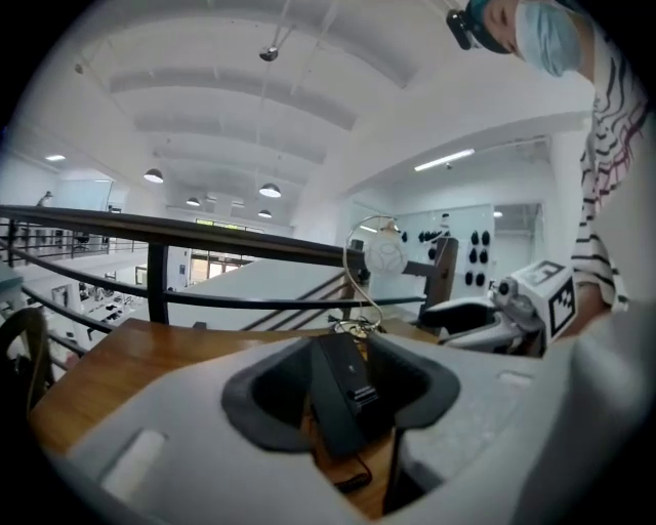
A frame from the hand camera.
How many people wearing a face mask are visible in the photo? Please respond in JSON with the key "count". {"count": 1}
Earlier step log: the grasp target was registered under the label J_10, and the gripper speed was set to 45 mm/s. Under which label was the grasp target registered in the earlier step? The label J_10
Quick sanity check: the spot at pixel x=239, y=214 more than 3 m out from the camera? Yes
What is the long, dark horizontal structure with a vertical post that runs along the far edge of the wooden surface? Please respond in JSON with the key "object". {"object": "railing"}
Where along the depth axis is the spot at pixel x=382, y=291, counting from the camera (m)? Number only. 4.17
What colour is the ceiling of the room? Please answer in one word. White
How far is the spot at pixel x=371, y=143 from me, looking through this camera (m)? Number only. 2.15
